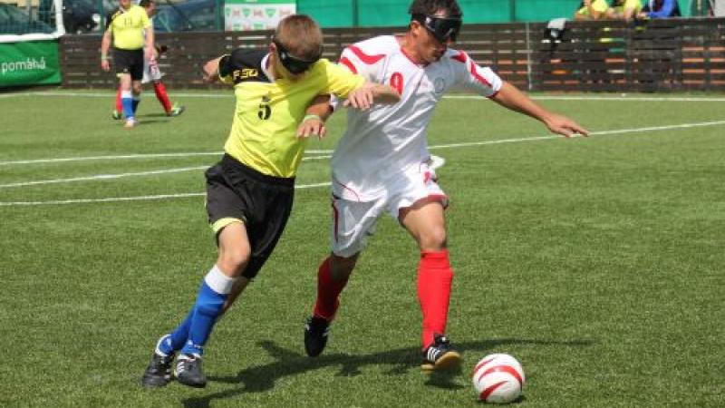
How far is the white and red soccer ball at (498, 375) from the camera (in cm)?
655.9
